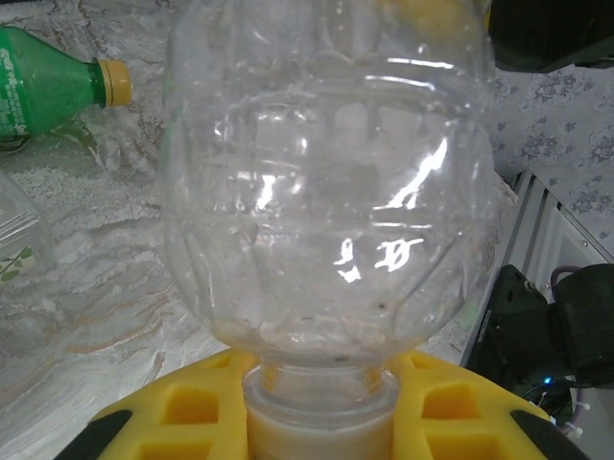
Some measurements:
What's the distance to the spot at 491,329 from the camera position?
Somewhere near 36.8 cm.
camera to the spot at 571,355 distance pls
Somewhere near 29.0 cm.
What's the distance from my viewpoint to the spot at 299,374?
Roughly 7.4 cm from the viewpoint.
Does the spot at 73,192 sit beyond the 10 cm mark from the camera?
yes
